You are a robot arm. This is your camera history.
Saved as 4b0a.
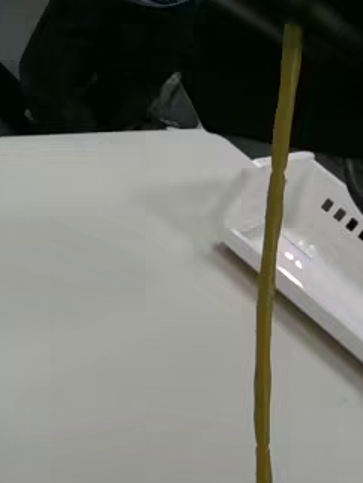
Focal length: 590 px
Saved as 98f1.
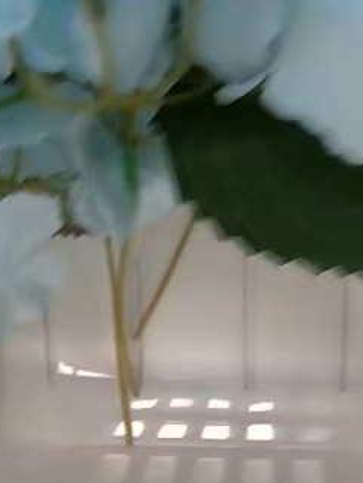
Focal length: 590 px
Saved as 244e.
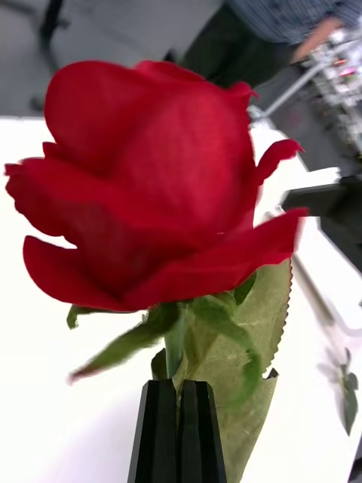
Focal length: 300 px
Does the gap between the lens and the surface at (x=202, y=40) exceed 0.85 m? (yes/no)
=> yes
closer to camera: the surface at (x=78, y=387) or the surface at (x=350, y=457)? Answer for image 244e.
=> the surface at (x=78, y=387)
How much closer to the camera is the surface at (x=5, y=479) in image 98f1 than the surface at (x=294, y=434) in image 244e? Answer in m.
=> 0.163 m
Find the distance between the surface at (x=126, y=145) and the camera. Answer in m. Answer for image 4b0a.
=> 0.881 m
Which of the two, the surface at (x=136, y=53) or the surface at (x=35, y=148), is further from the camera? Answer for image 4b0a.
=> the surface at (x=136, y=53)
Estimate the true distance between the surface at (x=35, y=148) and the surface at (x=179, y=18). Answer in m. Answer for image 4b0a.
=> 1.042 m
